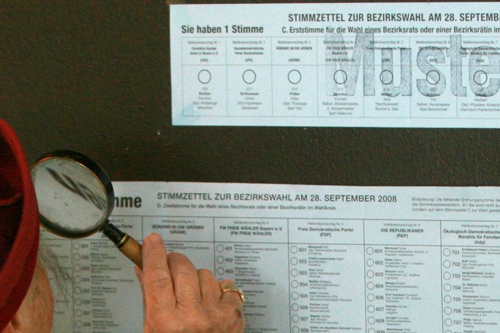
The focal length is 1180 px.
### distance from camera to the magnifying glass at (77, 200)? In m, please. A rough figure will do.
Depth: 1.05 m.

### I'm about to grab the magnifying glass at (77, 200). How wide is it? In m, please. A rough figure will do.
0.07 m, roughly.

